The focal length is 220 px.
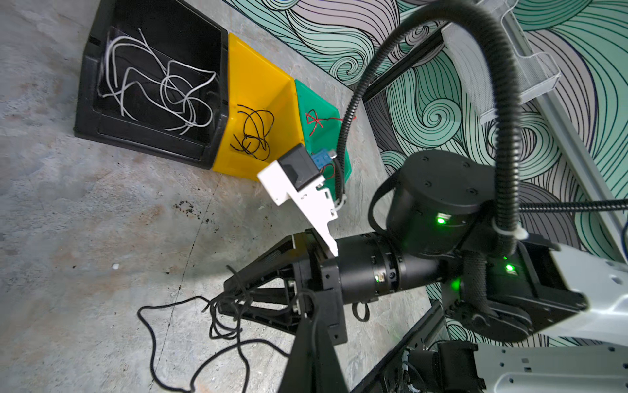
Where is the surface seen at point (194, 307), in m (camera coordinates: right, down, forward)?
(-0.124, 0.106, 0.239)

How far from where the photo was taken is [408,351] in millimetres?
465

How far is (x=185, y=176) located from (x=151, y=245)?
8.8cm

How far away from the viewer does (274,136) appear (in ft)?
1.267

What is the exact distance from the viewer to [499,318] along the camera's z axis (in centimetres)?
15.9

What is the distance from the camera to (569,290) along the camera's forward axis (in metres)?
0.161

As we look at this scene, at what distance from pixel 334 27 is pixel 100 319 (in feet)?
2.409

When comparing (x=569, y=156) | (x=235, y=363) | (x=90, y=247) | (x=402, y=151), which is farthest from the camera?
(x=402, y=151)

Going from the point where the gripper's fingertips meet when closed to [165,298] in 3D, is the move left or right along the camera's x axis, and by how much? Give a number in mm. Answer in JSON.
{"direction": "left", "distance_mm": 145}

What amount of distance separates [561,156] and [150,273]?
848 mm

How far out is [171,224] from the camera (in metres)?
0.250

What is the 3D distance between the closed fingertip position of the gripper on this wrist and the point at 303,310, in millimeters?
74

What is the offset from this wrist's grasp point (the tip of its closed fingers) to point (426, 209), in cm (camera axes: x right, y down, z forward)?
(7.6, -4.6, 4.9)

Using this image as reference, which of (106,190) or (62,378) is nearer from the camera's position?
(62,378)

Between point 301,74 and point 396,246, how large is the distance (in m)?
0.527

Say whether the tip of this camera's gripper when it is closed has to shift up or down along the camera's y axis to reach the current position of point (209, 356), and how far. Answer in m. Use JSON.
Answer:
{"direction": "down", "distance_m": 0.101}

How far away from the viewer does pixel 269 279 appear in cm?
18.1

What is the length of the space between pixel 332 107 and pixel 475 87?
423mm

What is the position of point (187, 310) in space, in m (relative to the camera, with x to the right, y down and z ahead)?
(-0.128, 0.107, 0.234)

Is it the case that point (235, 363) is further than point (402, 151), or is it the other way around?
point (402, 151)

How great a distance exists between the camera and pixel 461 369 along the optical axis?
1.187ft

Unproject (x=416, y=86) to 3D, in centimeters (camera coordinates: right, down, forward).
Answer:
(36.8, -37.2, 75.6)

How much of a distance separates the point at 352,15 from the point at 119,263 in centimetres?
71.7

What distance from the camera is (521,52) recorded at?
0.543 metres

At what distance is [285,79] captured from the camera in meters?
0.375

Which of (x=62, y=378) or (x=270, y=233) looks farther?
(x=270, y=233)

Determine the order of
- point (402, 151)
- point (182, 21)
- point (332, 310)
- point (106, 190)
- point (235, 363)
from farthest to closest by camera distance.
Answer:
point (402, 151)
point (182, 21)
point (235, 363)
point (106, 190)
point (332, 310)
